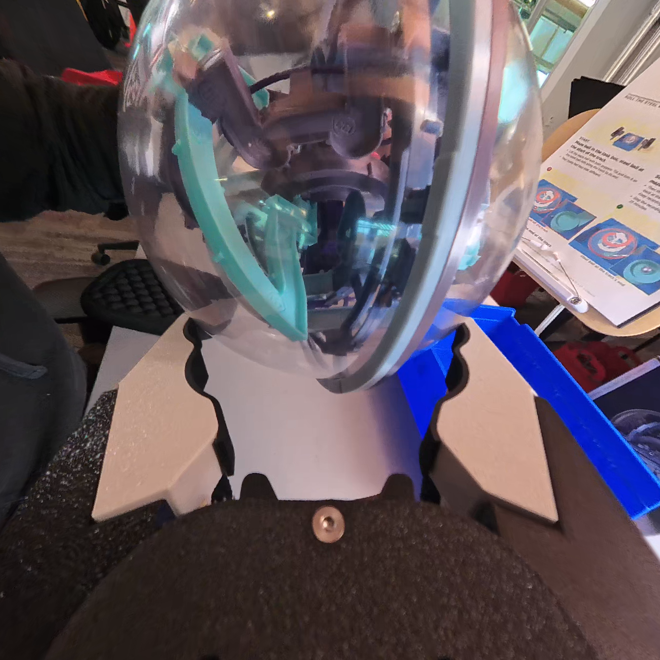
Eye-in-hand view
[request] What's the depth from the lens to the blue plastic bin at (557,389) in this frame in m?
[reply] 0.389 metres
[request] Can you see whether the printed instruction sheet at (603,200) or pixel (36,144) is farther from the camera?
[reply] the printed instruction sheet at (603,200)
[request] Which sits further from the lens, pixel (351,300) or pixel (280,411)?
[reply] pixel (280,411)
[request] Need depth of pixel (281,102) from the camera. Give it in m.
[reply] 0.071 metres
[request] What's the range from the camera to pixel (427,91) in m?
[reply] 0.061 metres
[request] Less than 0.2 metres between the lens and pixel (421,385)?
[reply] no
